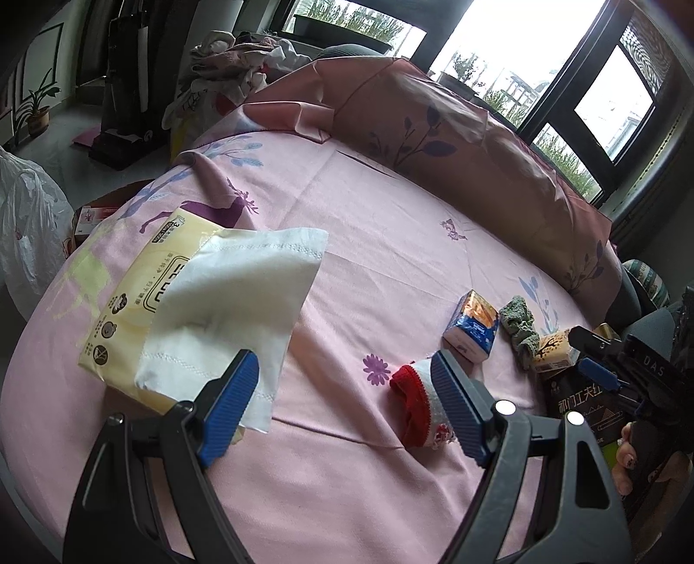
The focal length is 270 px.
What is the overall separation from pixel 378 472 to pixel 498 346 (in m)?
0.222

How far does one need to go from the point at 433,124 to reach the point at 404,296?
1.263 feet

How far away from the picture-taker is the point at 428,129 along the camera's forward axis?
0.448m

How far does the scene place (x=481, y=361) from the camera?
242 mm

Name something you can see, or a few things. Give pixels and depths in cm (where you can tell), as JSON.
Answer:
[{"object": "large yellow tissue pack", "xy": [126, 313], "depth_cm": 9.3}, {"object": "white plastic bag", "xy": [26, 234]}, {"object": "green knitted cloth", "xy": [518, 323], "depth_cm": 30.6}, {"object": "blue tissue pack", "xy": [470, 332], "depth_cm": 24.1}, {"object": "white tissue", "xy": [234, 303], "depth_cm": 12.3}]

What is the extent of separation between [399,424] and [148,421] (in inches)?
6.78

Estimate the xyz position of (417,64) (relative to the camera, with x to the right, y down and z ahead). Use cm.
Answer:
(29.2, -92.9, 81.4)

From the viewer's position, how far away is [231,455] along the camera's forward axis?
0.408ft

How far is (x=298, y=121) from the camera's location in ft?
1.237

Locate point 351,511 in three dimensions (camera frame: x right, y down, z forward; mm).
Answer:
(2, 149, 126)

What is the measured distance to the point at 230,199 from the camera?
0.720 ft

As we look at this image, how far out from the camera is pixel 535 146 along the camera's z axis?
37.89 inches

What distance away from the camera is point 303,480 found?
0.132 m

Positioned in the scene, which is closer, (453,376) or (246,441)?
(453,376)

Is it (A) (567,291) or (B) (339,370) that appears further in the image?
(A) (567,291)

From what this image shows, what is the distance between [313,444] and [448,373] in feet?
0.356

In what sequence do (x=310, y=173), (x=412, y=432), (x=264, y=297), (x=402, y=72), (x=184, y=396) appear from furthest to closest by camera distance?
(x=402, y=72), (x=310, y=173), (x=412, y=432), (x=264, y=297), (x=184, y=396)

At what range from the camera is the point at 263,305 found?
129 millimetres
